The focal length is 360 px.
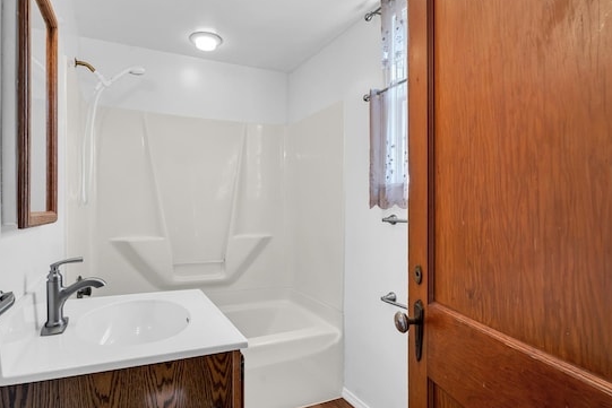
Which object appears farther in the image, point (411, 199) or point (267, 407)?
point (267, 407)

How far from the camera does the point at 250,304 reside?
2.94 meters

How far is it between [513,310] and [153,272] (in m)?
2.44

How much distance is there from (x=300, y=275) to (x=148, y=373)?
6.96 feet

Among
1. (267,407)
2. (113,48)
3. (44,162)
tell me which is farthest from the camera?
(113,48)

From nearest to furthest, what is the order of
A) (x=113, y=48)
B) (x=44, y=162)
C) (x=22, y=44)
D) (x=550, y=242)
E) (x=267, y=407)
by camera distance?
(x=550, y=242) < (x=22, y=44) < (x=44, y=162) < (x=267, y=407) < (x=113, y=48)

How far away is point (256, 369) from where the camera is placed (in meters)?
2.10

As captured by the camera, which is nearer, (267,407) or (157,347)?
(157,347)

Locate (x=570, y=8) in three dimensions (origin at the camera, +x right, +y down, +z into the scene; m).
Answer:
(0.44, -0.33, 0.63)

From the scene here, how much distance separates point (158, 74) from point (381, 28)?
5.54 ft

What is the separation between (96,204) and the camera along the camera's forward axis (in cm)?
247

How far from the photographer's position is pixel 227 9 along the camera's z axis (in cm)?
213

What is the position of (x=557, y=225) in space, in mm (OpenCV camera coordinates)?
(434, 37, 658)

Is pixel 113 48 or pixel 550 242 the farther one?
pixel 113 48

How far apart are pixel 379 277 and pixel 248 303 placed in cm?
127

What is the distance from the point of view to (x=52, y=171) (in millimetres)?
1257

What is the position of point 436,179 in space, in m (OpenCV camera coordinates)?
(0.34, -0.06, 0.96)

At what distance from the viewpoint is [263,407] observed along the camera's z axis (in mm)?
2111

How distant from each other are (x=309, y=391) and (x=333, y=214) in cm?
115

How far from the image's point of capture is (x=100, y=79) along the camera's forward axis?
7.23 ft

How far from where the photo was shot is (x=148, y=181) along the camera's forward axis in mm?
2651

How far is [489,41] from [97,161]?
2.51 meters

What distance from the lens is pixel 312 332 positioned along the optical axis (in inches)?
93.0
